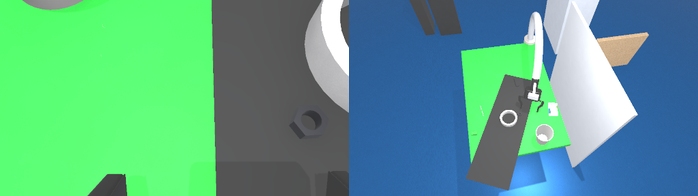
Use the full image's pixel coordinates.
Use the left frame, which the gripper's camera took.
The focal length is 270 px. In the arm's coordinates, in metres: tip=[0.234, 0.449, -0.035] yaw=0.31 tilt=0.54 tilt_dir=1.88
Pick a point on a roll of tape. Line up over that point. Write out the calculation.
Roll of tape: pixel (347, 70)
Spot straight below the gripper: (223, 191)
Gap right in the image ≈ 0.062 m
Gap up in the image ≈ 0.055 m
Image right, in the arm's axes = (cos(yaw), sin(yaw)) = (cos(0.31), sin(0.31)) = (0.952, 0.305)
Image up, in the arm's axes = (-sin(yaw), cos(yaw)) = (-0.305, 0.952)
Move = gap right * image right + gap up * image up = 0.062 * (0.952, 0.305) + 0.055 * (-0.305, 0.952) = (0.042, 0.071) m
Target = tip + move = (0.234, 0.449) + (0.042, 0.071) = (0.276, 0.520) m
Distance to move = sqrt(0.042^2 + 0.071^2) = 0.082 m
Lined up to begin with (within 0.02 m)? 0.082 >= 0.02, so no
